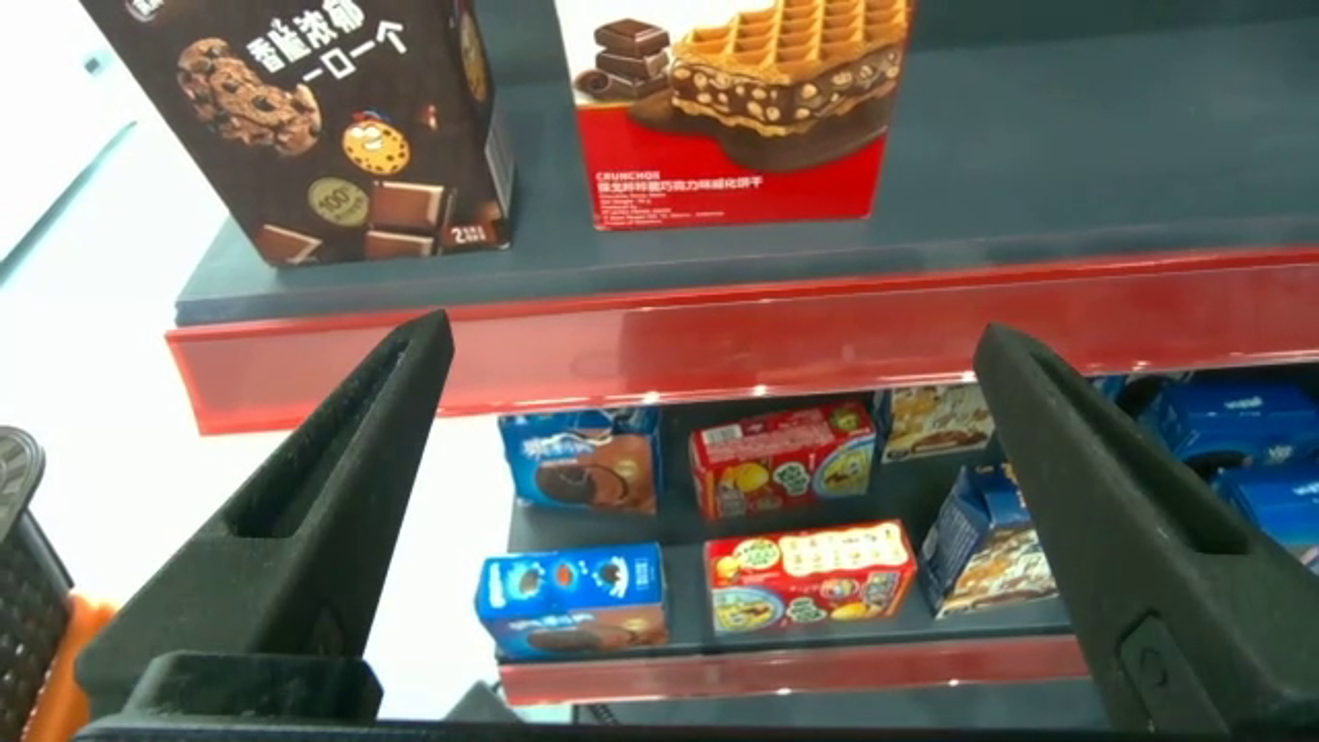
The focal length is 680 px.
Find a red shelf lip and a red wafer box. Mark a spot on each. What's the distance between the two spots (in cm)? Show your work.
Red shelf lip: pixel (1023, 658), depth ≈ 49.0 cm
Red wafer box: pixel (831, 574), depth ≈ 43.8 cm
Difference in the image plane ≈ 17.3 cm
Depth difference = 49.0 - 43.8 = 5.2 cm
Total distance = sqrt(difference in the image plane^2 + depth difference^2) = sqrt(17.3^2 + 5.2^2) = 18.1 cm
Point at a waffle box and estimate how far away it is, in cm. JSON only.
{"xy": [322, 95], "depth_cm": 16.6}
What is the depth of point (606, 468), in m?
0.517
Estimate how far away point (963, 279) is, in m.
0.198
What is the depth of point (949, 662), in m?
0.491
